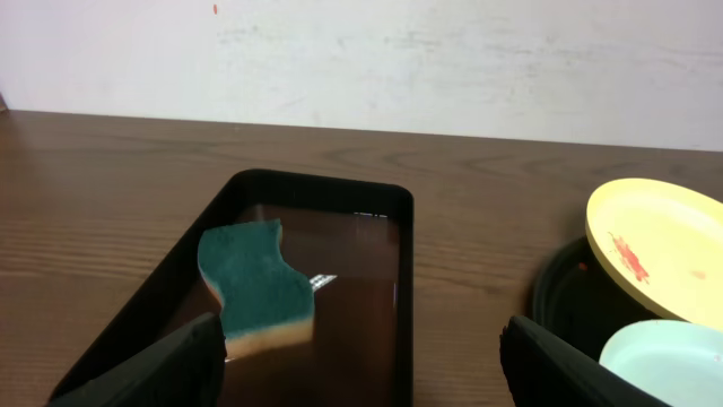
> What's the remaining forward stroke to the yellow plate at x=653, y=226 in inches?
around 10.2 inches
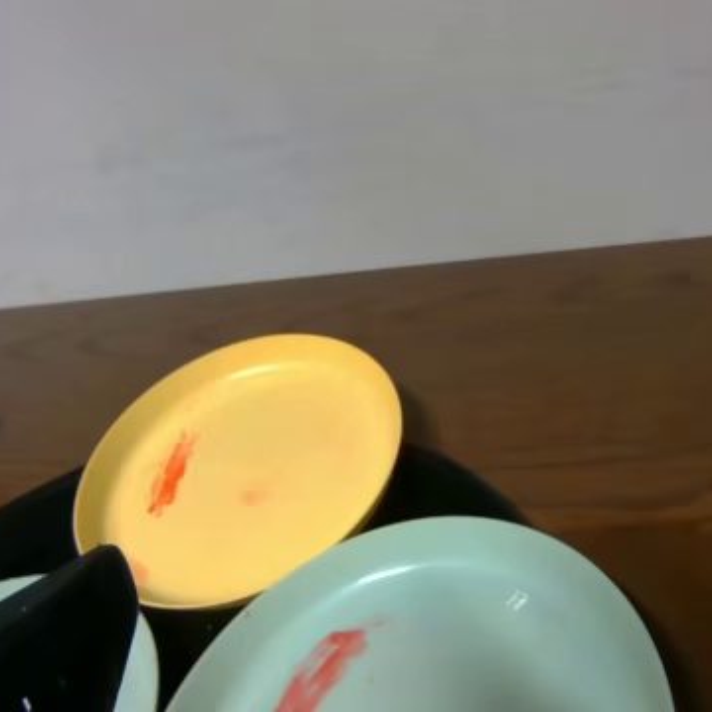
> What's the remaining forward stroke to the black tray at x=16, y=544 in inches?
around 8.2 inches
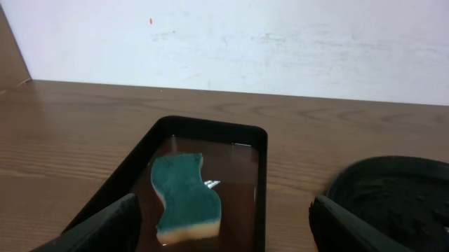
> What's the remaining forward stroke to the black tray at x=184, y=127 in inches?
around 11.4 inches
